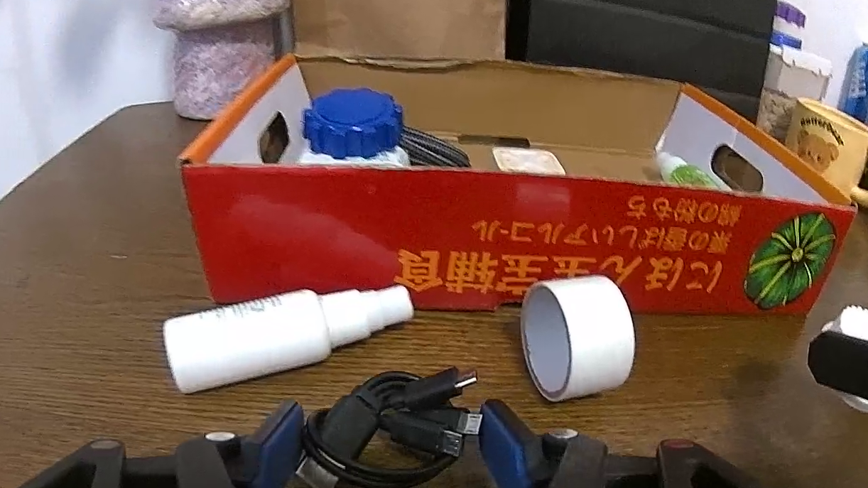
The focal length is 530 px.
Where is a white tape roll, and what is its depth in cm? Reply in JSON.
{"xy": [582, 348], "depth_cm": 16.9}
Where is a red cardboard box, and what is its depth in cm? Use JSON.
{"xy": [468, 248], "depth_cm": 21.5}
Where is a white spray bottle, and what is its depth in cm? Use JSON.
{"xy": [269, 341], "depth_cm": 18.9}
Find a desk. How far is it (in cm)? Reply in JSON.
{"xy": [42, 305], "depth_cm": 23.6}
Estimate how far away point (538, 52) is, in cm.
42.5
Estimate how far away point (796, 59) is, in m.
0.39
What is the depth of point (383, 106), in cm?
27.2
